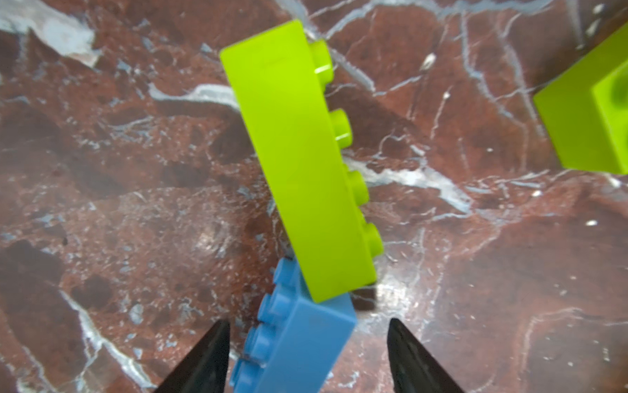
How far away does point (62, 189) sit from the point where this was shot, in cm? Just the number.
8.4
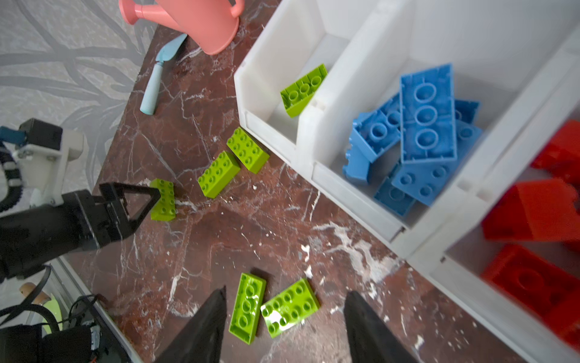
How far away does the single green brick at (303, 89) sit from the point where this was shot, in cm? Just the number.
26.1
